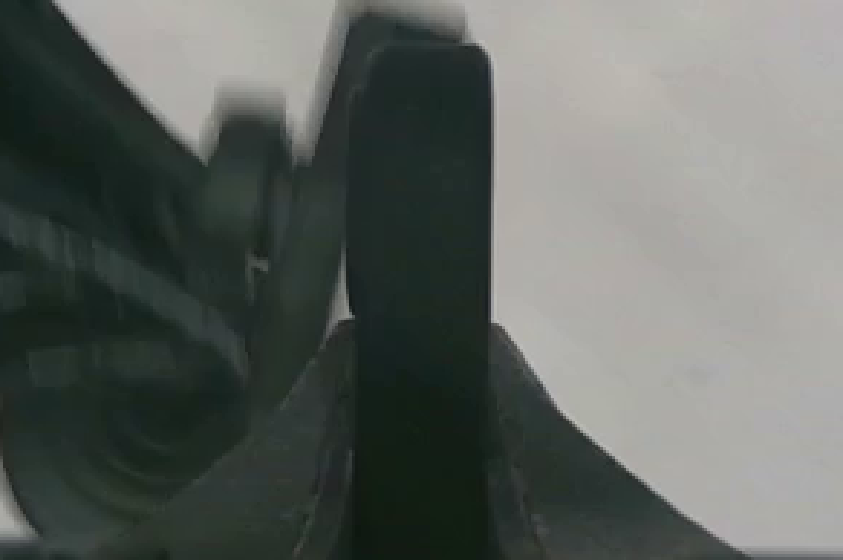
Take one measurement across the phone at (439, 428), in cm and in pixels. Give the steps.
Real span ≈ 1.2 cm
Opposite edges: (359, 428), (486, 428)
Span in pixels = 486 - 359 = 127 px
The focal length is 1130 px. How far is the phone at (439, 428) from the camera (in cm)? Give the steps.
Depth = focal length · real span / span in pixels = 1130 · 1.2 / 127 = 10.7 cm
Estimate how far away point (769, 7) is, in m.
0.438
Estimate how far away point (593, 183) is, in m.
0.414
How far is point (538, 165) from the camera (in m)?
0.420
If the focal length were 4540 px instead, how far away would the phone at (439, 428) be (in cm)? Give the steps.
Depth = focal length · real span / span in pixels = 4540 · 1.2 / 127 = 42.9 cm
